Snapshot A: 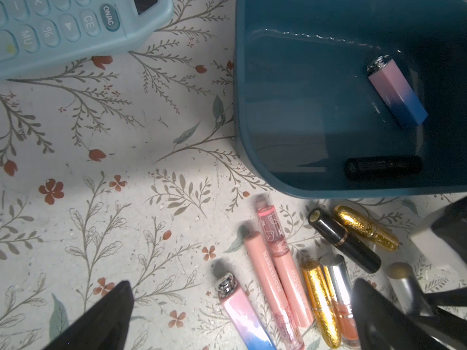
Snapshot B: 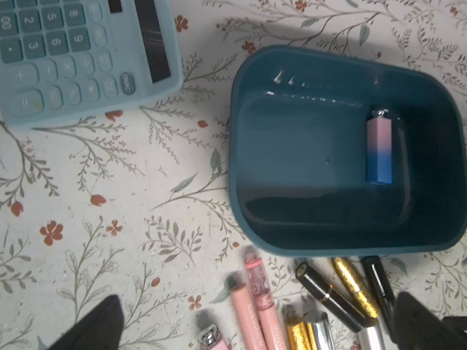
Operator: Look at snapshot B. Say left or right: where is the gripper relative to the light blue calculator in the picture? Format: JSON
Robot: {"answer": "right"}
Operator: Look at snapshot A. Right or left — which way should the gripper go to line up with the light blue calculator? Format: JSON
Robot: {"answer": "left"}
